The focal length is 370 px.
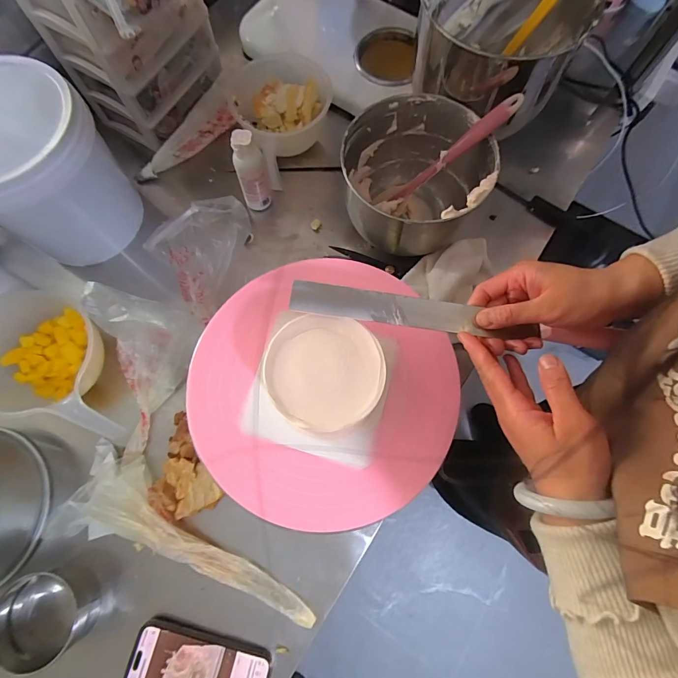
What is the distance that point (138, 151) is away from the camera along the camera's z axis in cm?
68.5

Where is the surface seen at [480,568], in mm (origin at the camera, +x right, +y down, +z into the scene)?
(417, 674, 1100)

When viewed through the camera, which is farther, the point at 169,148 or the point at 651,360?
the point at 169,148

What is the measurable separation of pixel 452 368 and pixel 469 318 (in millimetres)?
57

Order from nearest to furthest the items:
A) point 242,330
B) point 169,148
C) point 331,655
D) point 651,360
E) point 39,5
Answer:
point 651,360 < point 242,330 < point 39,5 < point 169,148 < point 331,655

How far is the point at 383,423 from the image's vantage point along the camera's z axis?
39.5 centimetres

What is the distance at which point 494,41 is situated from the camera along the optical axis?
1.975 feet

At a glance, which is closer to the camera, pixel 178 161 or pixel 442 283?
pixel 442 283

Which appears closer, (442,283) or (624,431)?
(624,431)

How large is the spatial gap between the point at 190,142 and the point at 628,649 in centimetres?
80.8

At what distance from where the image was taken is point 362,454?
38.8cm

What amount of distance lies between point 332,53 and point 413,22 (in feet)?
0.50

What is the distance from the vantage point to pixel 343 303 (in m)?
0.35

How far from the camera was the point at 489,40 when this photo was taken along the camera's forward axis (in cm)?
60.3

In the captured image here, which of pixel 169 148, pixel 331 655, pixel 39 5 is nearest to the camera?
pixel 39 5

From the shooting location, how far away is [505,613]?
1058 mm

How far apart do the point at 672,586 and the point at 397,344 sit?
26.9 centimetres

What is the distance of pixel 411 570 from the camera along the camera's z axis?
3.626 feet

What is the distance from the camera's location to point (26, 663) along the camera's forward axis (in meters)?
0.40

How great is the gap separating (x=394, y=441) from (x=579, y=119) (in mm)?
817

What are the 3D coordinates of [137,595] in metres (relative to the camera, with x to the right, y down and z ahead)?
(-0.280, 0.357, 0.521)

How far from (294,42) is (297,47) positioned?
0.035 feet

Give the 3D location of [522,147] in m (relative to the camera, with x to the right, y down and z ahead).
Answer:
(0.411, -0.427, 0.837)
